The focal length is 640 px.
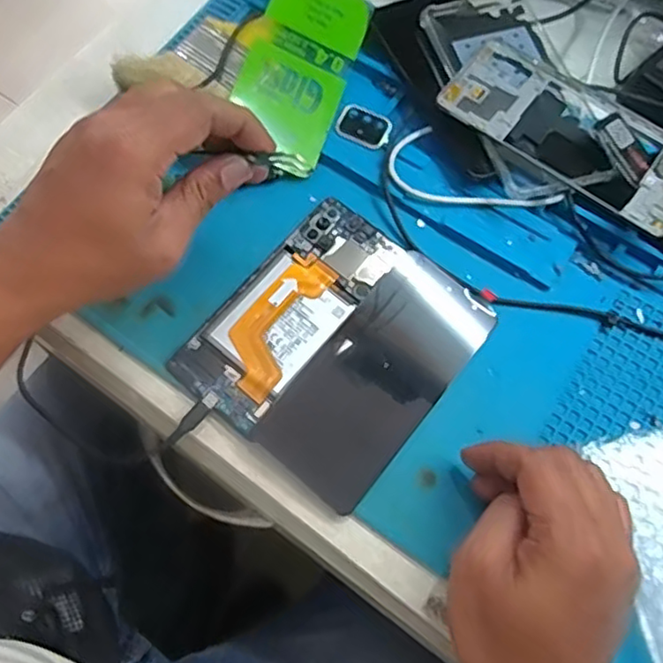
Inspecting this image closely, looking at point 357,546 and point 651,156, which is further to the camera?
point 651,156

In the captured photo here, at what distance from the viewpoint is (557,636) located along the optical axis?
11.41 inches

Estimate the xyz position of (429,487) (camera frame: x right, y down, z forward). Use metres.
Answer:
(0.053, 0.089, 0.374)

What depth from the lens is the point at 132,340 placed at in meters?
0.391

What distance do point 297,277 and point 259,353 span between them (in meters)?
0.056

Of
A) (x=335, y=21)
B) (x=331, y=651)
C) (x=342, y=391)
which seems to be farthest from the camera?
(x=342, y=391)

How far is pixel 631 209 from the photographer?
1.366ft

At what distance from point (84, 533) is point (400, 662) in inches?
11.22

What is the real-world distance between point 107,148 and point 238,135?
7.0cm

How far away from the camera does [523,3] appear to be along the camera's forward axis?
18.66 inches

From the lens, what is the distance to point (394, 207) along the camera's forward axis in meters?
0.430

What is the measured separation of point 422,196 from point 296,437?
1.607 feet

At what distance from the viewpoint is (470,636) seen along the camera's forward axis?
1.019 feet

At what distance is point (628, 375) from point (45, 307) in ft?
1.115

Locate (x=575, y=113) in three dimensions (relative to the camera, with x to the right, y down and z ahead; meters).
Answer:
(0.161, -0.147, 0.449)

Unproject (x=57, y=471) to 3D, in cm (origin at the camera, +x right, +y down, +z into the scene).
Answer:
(-25.1, 12.8, 55.9)

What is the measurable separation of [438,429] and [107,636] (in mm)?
299

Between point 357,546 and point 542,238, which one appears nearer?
point 357,546

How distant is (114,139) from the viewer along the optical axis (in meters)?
0.284

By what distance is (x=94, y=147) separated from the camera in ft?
0.934

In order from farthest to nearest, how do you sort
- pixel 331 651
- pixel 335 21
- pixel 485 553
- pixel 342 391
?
1. pixel 342 391
2. pixel 331 651
3. pixel 335 21
4. pixel 485 553

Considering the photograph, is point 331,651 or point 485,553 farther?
point 331,651

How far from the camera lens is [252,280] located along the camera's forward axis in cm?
40.1
